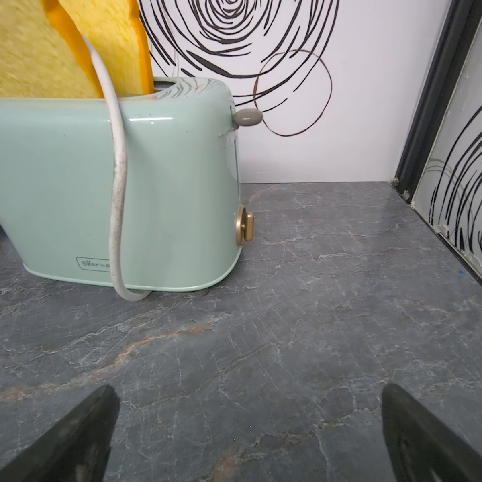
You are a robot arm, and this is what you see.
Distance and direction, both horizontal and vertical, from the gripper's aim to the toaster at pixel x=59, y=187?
0.146 m left / 0.030 m up
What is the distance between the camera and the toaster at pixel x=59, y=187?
0.205 m
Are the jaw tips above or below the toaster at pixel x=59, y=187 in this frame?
below
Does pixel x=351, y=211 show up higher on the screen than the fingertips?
yes
